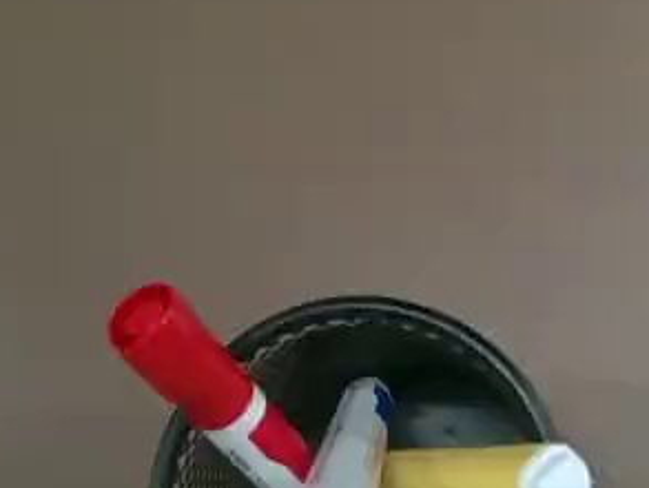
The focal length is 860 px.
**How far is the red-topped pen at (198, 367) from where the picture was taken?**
Approximately 16.8 cm.

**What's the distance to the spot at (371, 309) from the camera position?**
Approximately 18.7 cm.

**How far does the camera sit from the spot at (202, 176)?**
Approximately 31.2 cm.

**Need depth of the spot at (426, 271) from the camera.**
Approximately 28.3 cm.

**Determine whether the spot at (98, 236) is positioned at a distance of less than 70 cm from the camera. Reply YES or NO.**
YES.

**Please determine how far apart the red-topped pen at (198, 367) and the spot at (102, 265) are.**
Approximately 15.6 cm.

